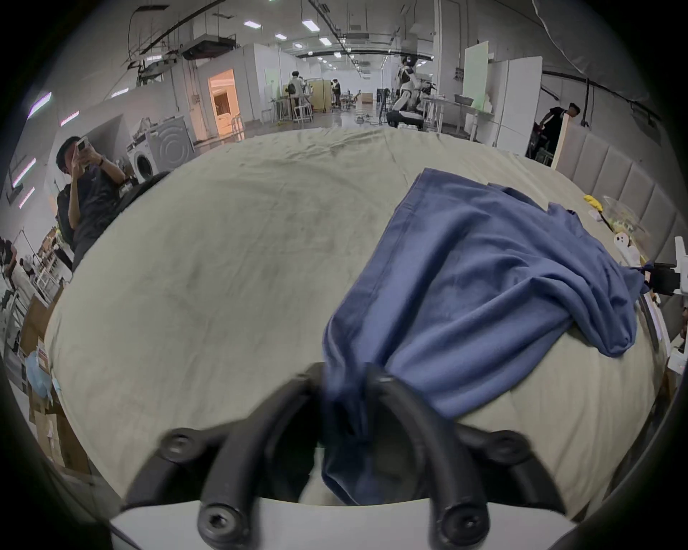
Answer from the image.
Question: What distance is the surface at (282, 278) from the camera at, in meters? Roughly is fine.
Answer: Its depth is about 0.18 meters.

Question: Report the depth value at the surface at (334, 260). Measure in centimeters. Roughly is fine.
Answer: It's roughly 19 centimeters from the lens.

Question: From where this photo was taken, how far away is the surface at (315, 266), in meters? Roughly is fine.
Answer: The depth is 0.19 meters.

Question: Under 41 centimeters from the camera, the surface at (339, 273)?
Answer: Yes.

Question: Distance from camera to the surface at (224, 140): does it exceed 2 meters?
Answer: Yes.

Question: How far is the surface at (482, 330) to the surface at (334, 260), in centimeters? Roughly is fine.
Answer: That's roughly 14 centimeters.

